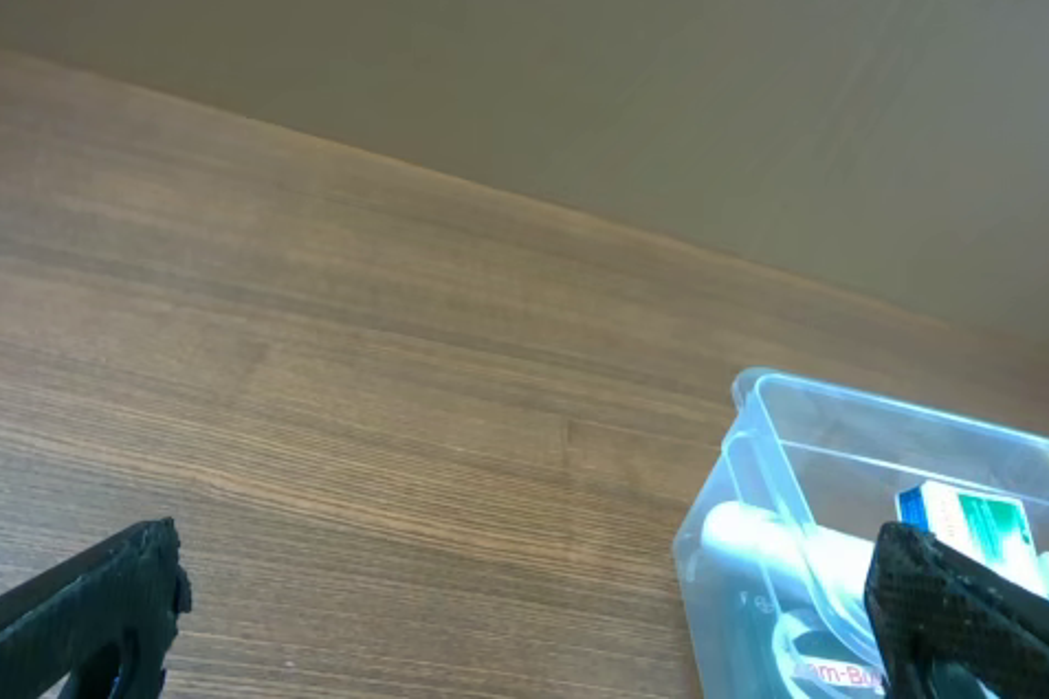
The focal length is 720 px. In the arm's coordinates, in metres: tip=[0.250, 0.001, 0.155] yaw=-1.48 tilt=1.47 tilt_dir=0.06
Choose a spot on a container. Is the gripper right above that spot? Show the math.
Container: pixel (832, 447)
Spot straight below the gripper: below the picture
Gap right in the picture ≈ 0.172 m
Gap up in the picture ≈ 0.171 m
Picture right, in the arm's axes = (cos(yaw), sin(yaw)) = (cos(-1.48), sin(-1.48)) = (0.091, -0.996)
Picture up, in the arm's axes = (-sin(yaw), cos(yaw)) = (0.996, 0.091)
Move = gap right × picture right + gap up × picture up = 0.172 × (0.091, -0.996) + 0.171 × (0.996, 0.091) = (0.186, -0.156) m
New position = tip + move = (0.250, 0.001) + (0.186, -0.156) = (0.436, -0.155) m
Distance to move = √(0.186² + (-0.156)²) = 0.243 m
Lined up (within 0.02 m)? 0.243 ≥ 0.02, so no
